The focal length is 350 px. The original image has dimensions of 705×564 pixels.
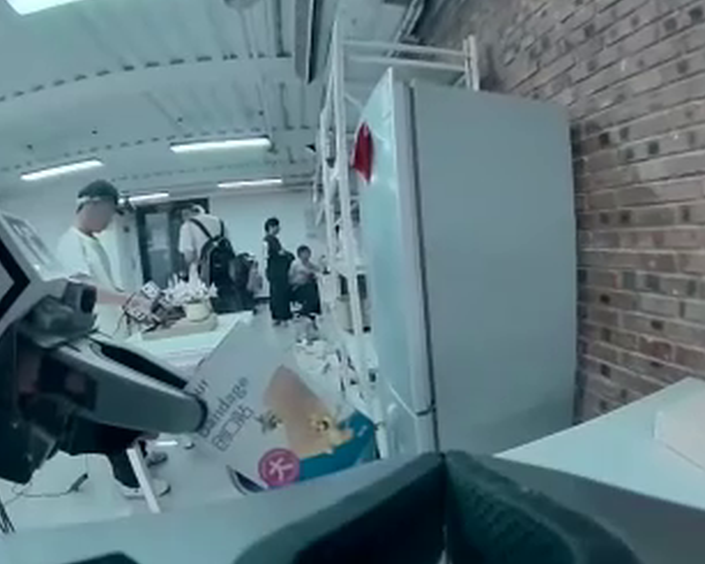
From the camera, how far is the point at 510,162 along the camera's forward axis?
818 mm

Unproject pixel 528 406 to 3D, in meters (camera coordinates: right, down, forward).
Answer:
(0.495, 0.366, 0.889)

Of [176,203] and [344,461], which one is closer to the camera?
[344,461]

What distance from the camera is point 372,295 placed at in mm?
1165

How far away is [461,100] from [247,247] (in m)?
4.346

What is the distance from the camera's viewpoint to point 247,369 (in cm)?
23.9

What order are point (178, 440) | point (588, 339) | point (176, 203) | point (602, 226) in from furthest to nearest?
point (176, 203) > point (178, 440) > point (588, 339) > point (602, 226)

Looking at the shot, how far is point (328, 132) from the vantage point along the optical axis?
2058 millimetres

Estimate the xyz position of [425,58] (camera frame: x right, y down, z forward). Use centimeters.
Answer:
(26.6, -95.7, 133.7)

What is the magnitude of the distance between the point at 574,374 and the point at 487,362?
338 millimetres

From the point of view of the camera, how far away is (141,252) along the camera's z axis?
469.2 cm

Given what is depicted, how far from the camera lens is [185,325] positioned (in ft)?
5.445

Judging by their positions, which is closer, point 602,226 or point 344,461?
point 344,461

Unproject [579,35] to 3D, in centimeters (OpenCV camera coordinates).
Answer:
(64.1, -77.4, 79.1)

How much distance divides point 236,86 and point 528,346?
368.8cm

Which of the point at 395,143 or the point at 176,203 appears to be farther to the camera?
the point at 176,203

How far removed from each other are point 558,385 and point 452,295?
471 mm

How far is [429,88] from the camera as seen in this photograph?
77.1 cm

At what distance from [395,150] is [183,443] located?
217.3 cm

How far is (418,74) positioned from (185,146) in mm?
3865

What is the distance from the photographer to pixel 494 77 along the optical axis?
1.289 m

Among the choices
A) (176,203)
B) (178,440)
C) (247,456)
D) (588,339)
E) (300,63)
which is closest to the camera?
(247,456)

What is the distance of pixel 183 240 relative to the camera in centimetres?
293.1
